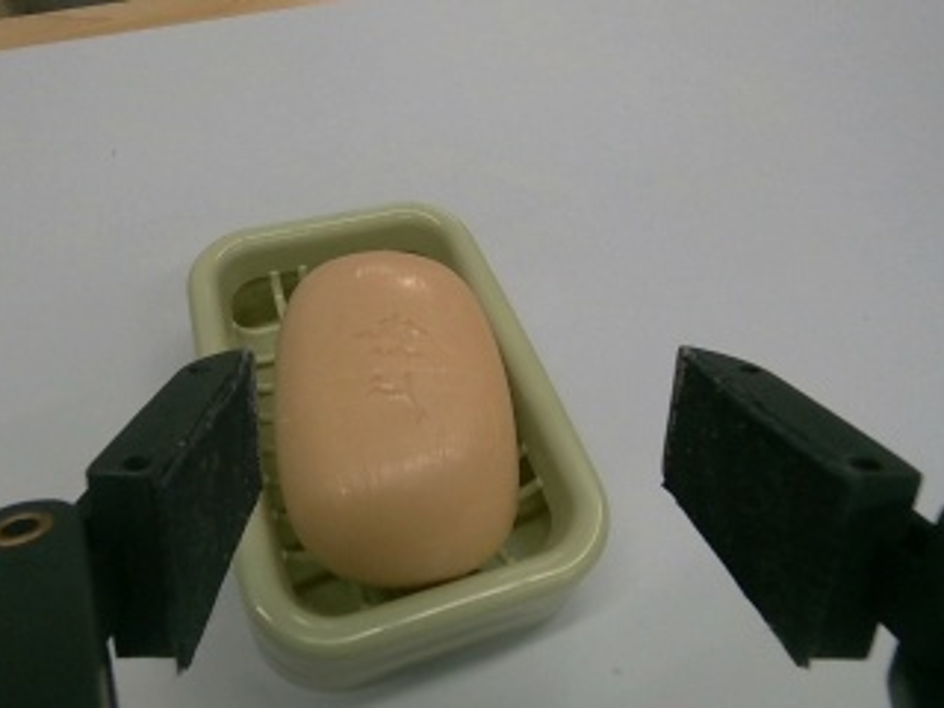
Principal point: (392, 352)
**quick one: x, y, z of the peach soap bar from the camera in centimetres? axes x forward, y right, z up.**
13.6, 0.0, -1.1

